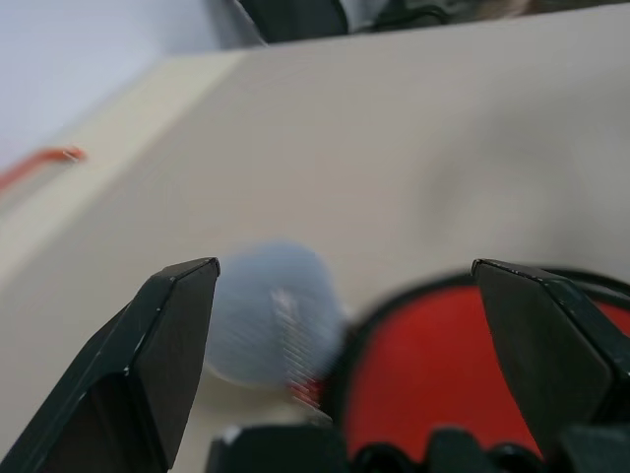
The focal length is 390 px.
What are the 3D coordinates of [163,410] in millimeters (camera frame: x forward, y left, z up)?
(67, 26, -30)

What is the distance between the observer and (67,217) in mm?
372

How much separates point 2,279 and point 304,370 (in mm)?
301

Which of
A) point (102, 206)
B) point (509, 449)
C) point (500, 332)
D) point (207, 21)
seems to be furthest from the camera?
point (207, 21)

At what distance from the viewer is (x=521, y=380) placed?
3.19 inches

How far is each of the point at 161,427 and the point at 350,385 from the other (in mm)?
118

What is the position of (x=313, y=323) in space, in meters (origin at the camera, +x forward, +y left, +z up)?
(0.177, 0.001, -0.039)

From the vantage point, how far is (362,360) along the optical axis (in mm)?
179

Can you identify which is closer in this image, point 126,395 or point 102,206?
point 126,395

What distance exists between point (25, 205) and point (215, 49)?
1.783 ft

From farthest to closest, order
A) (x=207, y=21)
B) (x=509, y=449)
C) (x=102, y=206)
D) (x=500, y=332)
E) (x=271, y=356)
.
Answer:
(x=207, y=21) > (x=102, y=206) > (x=271, y=356) > (x=500, y=332) > (x=509, y=449)

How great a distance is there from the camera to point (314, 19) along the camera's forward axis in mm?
857

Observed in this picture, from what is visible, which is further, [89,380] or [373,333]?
[373,333]

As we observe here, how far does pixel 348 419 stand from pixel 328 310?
0.048 m

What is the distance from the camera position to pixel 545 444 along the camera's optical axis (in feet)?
0.239

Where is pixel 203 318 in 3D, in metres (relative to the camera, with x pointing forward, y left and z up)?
(0.090, 0.026, -0.019)

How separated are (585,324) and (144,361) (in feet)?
0.244

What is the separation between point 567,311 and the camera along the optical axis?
70mm

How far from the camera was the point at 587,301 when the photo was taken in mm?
72

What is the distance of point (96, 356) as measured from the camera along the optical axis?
61 mm

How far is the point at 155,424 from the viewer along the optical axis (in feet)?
0.211

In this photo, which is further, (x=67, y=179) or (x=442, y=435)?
(x=67, y=179)
